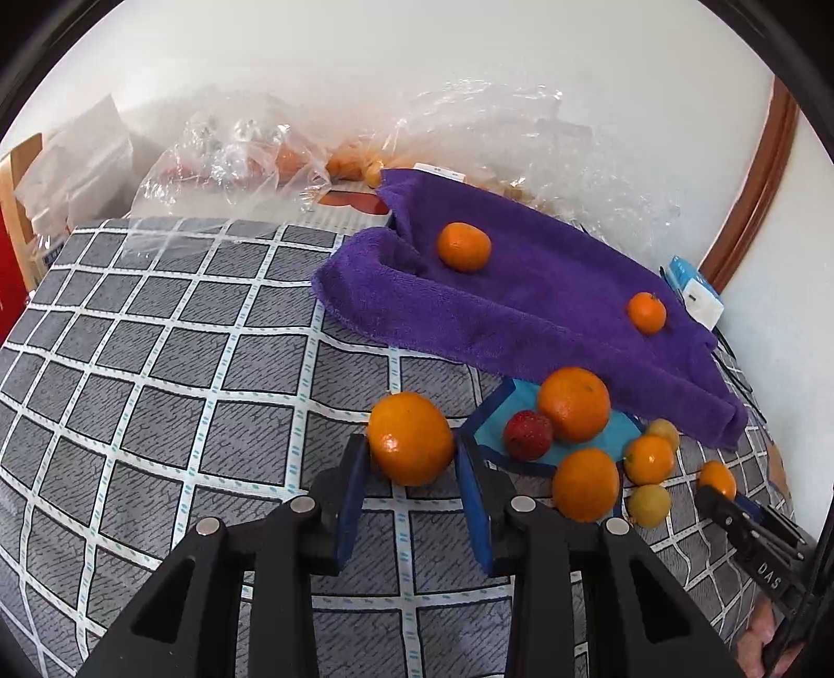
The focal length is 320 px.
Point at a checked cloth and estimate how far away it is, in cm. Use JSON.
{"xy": [157, 355], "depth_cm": 12.2}
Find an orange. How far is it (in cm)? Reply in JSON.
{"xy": [411, 446], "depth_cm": 10.4}
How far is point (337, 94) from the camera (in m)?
0.294
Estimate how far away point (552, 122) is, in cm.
30.1
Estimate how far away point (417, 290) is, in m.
0.145
